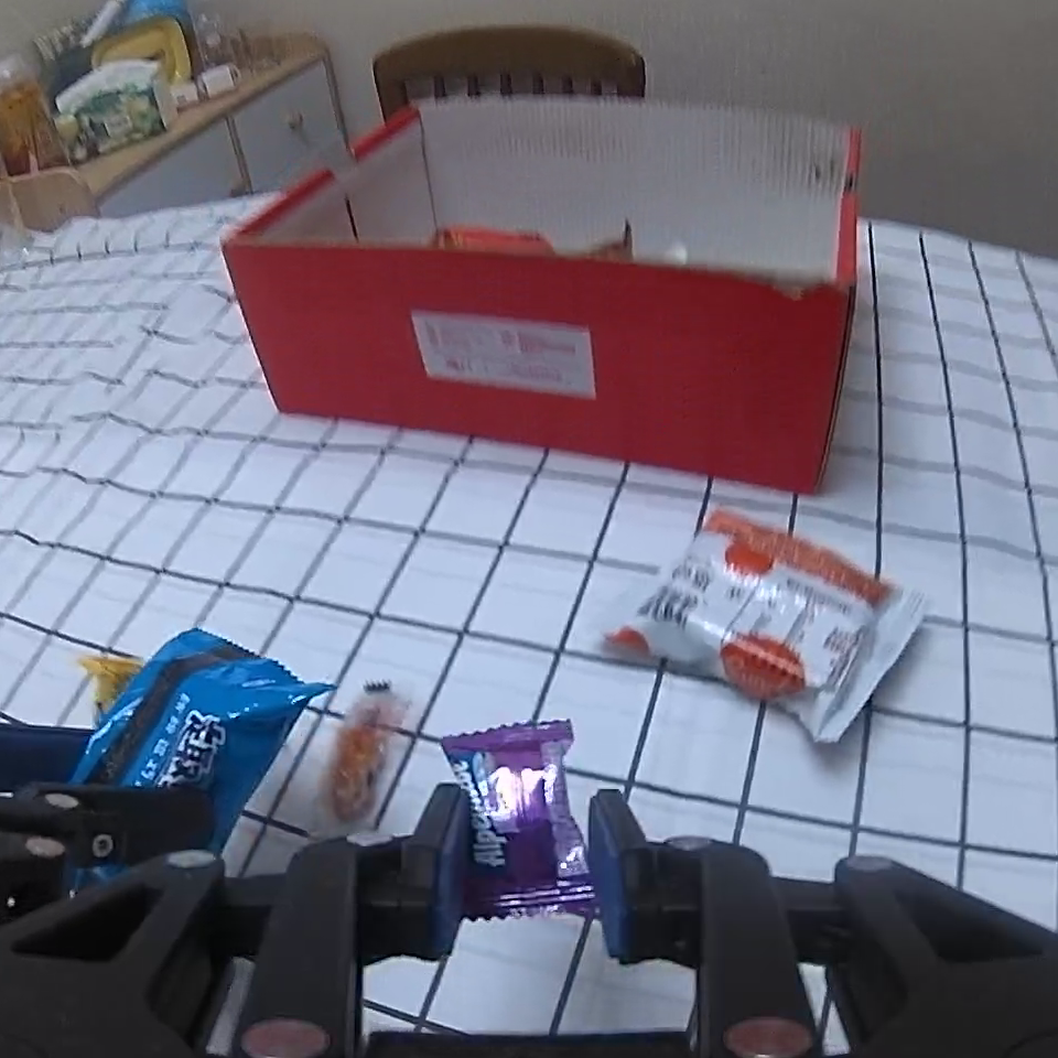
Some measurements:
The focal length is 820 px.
Operator: Considering true physical size, which is larger: the red cardboard box seen at (699, 353) or the white packet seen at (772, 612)?
Robot: the red cardboard box
Operator: In the wrist camera image, which vertical direction is the white packet from the purple candy? Reply with down or up.
Robot: up
Operator: Against the purple candy as a reference, what is the depth of the red cardboard box seen at (699, 353) relative to the camera? Answer farther or closer.
Robot: farther
Operator: In this photo, with respect to the white packet, does the purple candy appear left or right?
Robot: left
Operator: From the purple candy, which vertical direction in the image leads to the red cardboard box seen at (699, 353)? Say up or down.
Robot: up
Operator: Taking the red cardboard box seen at (699, 353) as the reference point, is the purple candy to the right or to the left in the picture?
Robot: left
Operator: If the purple candy were pushed to the white packet, would it move closer to the viewer or farther from the viewer?
Robot: farther
